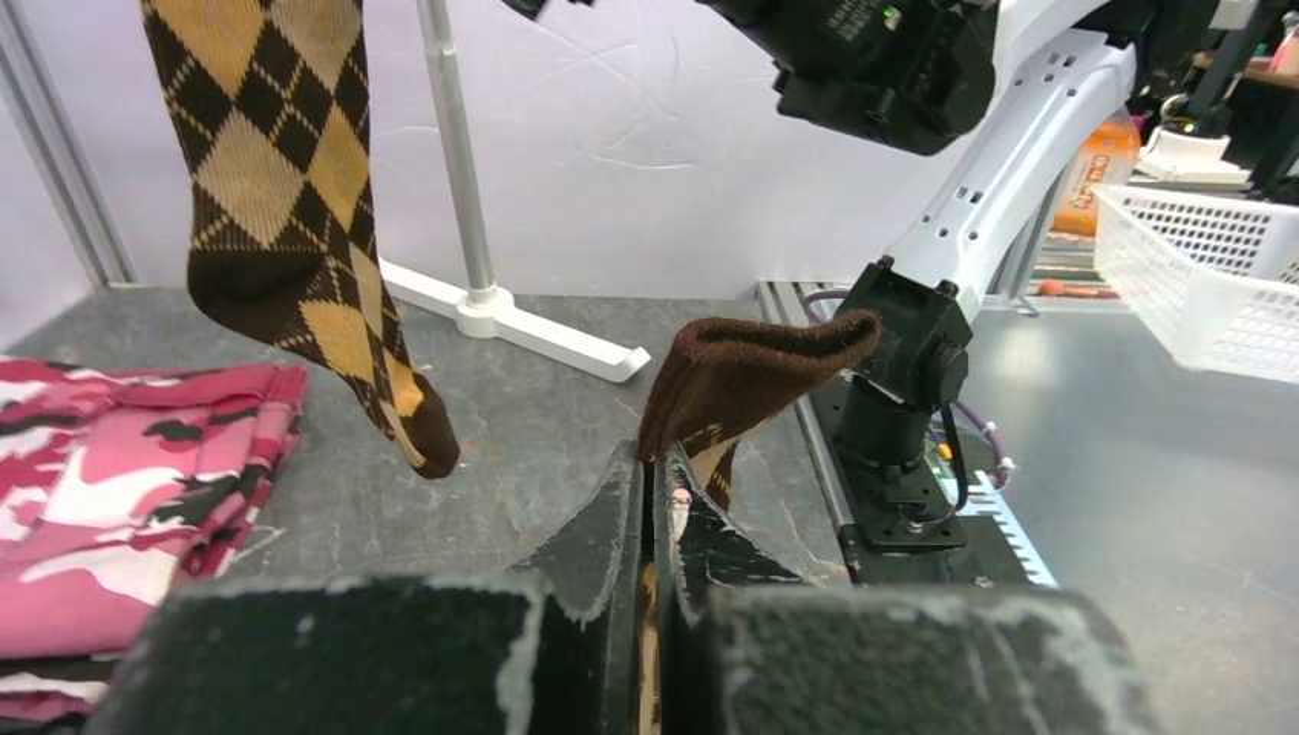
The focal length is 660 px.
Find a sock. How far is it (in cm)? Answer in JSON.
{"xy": [259, 60], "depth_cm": 24.5}
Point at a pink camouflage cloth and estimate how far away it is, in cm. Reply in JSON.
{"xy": [141, 455], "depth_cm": 43.2}
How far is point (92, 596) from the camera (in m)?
0.328
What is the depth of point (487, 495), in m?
0.470
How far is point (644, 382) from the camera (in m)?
0.597
